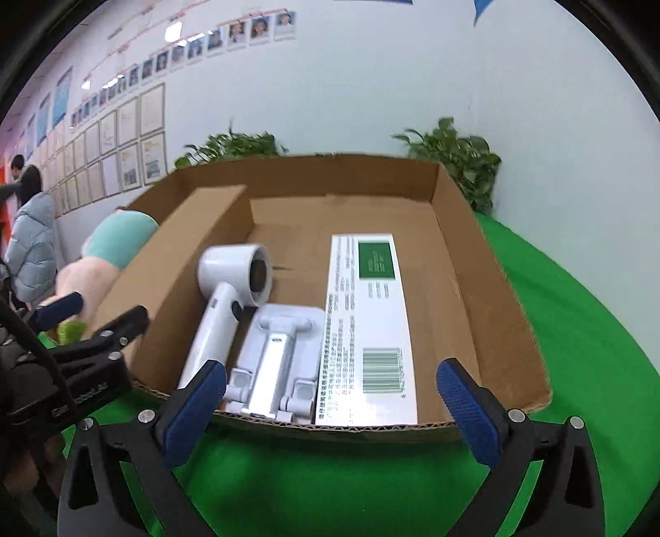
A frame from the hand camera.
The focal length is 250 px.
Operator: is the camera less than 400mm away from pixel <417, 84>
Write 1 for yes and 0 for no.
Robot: 0
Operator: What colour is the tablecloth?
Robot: The tablecloth is green.
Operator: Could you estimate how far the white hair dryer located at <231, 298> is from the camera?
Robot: Roughly 206mm from the viewpoint.
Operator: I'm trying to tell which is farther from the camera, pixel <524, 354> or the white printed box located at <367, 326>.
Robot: I think the white printed box located at <367, 326>.
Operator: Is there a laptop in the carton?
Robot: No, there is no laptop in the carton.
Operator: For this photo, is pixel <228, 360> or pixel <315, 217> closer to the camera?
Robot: Pixel <228, 360>, by the look of it.
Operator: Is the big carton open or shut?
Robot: Open at the top
